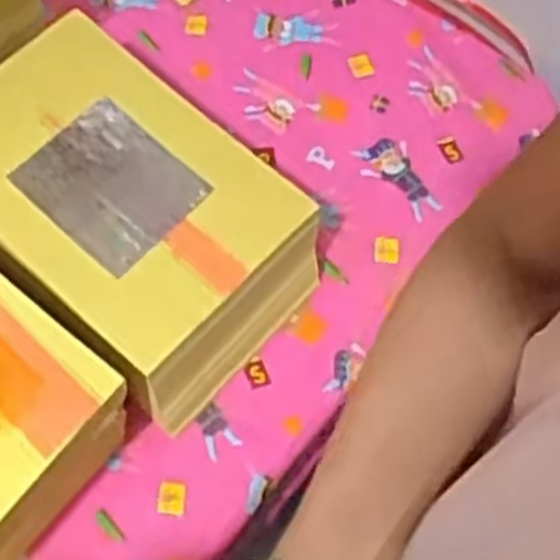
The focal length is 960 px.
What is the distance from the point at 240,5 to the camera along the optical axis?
0.818 metres

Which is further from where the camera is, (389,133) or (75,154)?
(389,133)

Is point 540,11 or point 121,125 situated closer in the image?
point 121,125

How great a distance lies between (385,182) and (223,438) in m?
0.242

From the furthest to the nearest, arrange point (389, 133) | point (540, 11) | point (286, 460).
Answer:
point (540, 11)
point (389, 133)
point (286, 460)

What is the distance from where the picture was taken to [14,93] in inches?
24.74

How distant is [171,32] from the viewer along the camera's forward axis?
2.633ft

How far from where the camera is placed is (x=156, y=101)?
66.4cm

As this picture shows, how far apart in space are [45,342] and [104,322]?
4.8cm

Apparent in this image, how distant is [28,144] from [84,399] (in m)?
0.191

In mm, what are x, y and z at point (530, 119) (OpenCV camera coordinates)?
(201, -131, 794)

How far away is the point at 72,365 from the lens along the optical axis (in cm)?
54.1

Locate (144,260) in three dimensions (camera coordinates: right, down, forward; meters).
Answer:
(-0.087, -0.013, 0.608)

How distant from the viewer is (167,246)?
24.13 inches

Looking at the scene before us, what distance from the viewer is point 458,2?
827mm

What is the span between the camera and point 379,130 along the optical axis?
0.786m

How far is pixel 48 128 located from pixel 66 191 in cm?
5.1

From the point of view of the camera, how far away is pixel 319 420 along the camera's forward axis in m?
0.690

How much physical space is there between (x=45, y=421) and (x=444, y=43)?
482 mm

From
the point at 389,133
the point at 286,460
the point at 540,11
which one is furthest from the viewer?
the point at 540,11

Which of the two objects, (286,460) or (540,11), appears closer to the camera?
(286,460)

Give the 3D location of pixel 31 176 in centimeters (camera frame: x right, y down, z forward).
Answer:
(-16.3, -6.8, 61.3)

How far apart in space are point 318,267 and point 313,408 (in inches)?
4.11
